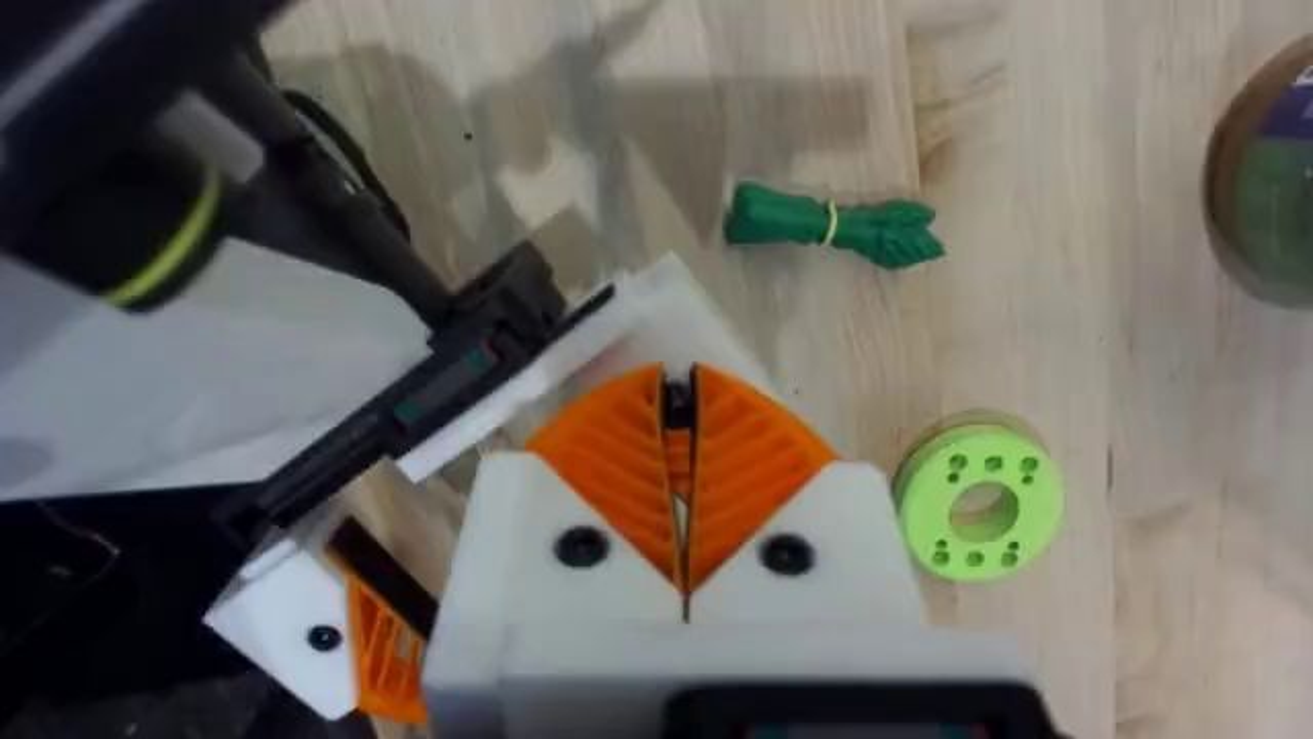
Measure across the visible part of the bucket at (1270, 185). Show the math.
True size ≈ 11.3 cm
Edge pixels: (1257, 72), (1257, 296)
Size in pixels = 296 − 72 = 224 px
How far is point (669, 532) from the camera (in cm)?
15.2
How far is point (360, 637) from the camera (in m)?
0.227
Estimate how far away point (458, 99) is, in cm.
34.5
